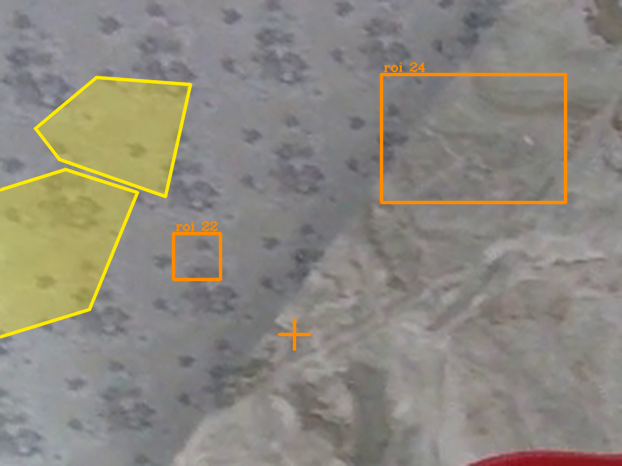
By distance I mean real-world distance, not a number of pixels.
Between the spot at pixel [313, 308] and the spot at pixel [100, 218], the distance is 16.9 centimeters.
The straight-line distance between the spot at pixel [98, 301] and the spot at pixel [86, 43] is 18.6 centimeters.
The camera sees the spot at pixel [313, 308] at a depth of 66.3 centimeters.
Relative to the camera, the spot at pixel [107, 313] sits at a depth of 70.4 centimeters.
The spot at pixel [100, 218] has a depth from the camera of 68.3 centimeters.
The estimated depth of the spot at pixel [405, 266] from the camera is 60.6 centimeters.
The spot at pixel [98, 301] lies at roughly 69.9 centimeters from the camera.
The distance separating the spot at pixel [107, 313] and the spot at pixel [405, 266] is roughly 24.1 centimeters.
